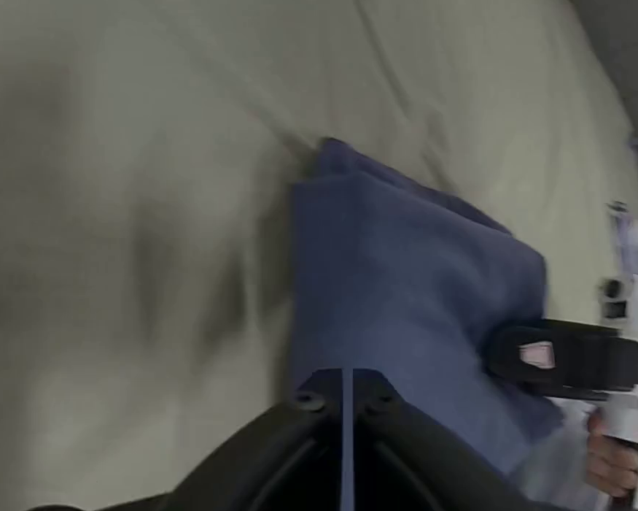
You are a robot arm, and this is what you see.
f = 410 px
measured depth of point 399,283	176 millimeters.
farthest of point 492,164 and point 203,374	Point 492,164.
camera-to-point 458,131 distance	339 millimeters.
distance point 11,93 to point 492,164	386 millimeters.
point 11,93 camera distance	113 millimeters.
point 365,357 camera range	162 millimeters.
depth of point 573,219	548 millimeters.
